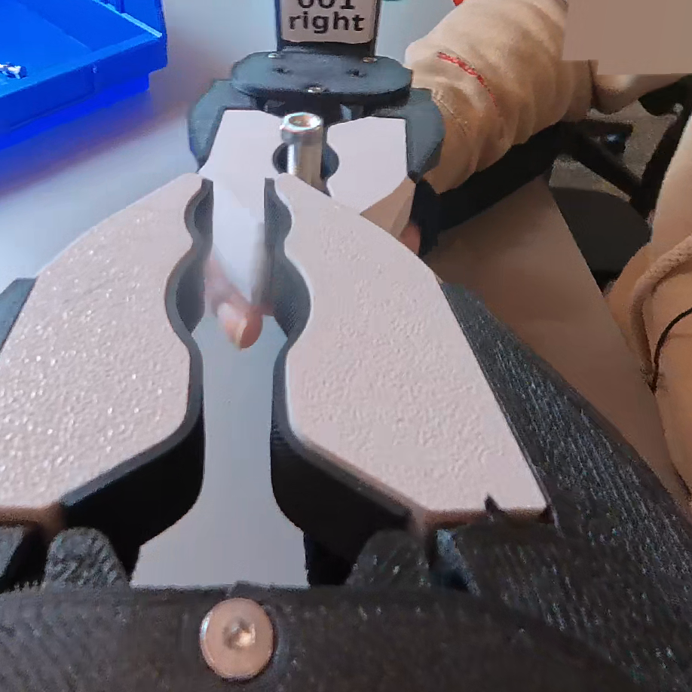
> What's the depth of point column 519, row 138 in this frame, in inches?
By my estimate, point column 519, row 138 is 15.0 inches from the camera.
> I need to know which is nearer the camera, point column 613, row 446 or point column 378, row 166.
Out of point column 613, row 446 and point column 378, row 166, closest to the camera is point column 613, row 446.
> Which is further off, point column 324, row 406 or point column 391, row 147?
As for point column 324, row 406 and point column 391, row 147, the farther away is point column 391, row 147.
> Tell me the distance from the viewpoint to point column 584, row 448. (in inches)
Looking through the camera, point column 584, row 448 is about 3.1 inches away.
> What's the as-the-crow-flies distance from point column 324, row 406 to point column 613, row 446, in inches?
The 3D distance between point column 324, row 406 and point column 613, row 446 comes to 1.3 inches.
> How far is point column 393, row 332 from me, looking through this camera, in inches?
The range from the camera to point column 393, row 332 is 3.5 inches.
